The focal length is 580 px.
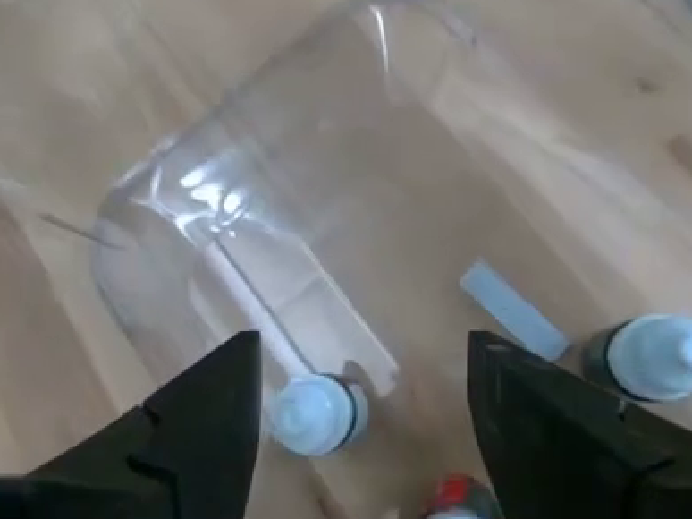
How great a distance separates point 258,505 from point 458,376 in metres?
0.07

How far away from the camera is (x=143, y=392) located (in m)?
0.18

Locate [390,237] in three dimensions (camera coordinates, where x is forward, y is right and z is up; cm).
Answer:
(17.6, 1.3, 0.7)

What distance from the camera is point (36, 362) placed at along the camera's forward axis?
0.607ft

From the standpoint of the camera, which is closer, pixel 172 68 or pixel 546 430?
pixel 546 430

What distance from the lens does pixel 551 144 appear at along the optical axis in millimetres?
175

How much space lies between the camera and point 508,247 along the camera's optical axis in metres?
0.17

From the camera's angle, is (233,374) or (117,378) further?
(117,378)

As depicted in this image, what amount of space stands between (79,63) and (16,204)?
0.06 meters

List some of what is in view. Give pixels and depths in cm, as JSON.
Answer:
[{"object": "small bottle", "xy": [315, 414], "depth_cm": 12.2}]

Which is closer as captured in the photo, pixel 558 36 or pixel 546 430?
pixel 546 430

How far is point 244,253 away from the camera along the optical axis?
0.598 ft

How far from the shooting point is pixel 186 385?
0.261ft

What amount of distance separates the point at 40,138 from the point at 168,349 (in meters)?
0.10

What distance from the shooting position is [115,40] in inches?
8.25

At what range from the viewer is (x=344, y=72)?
7.53 inches

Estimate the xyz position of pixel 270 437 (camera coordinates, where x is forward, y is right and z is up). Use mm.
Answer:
(168, -22, -52)

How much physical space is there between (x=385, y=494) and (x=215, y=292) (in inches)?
3.06
